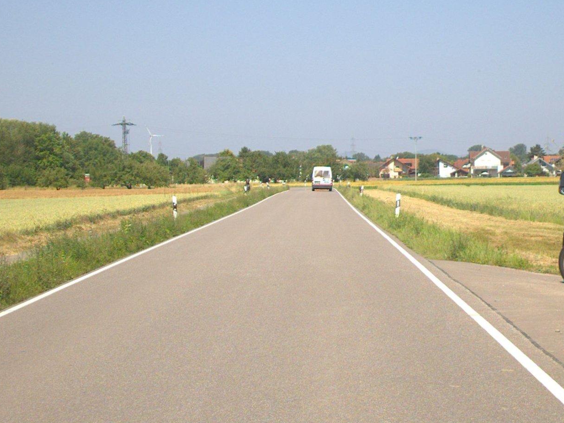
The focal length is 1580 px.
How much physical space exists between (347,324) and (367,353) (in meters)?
2.53

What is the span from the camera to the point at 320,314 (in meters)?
17.0

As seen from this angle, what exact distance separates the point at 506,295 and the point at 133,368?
828cm

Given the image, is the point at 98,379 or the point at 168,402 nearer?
the point at 168,402

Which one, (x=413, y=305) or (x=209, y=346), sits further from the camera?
(x=413, y=305)

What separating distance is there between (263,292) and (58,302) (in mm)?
2567

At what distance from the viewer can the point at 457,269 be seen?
25.0 meters

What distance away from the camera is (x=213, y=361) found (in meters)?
12.7

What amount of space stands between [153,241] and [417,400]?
2470 centimetres

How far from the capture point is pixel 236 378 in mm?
11635

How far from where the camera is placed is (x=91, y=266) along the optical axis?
26.4 meters

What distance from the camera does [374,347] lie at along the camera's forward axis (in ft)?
45.6

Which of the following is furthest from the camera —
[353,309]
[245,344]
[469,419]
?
[353,309]

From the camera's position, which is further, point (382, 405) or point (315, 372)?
point (315, 372)

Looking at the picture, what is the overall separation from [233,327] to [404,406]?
17.9 feet

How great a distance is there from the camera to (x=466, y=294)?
19868 millimetres

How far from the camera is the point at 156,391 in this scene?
1108cm

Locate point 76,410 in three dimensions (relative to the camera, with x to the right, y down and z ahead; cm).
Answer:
(-134, 129, 1039)

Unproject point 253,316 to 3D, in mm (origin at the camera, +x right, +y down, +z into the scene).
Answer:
(-295, 1097, 16596)

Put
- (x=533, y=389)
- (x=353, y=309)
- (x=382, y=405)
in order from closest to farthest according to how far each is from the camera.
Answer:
(x=382, y=405) → (x=533, y=389) → (x=353, y=309)

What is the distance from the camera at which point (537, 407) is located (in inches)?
406

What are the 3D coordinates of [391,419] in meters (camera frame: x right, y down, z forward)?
(0.67, 1.27, 9.74)

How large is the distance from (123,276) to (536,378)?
45.5ft
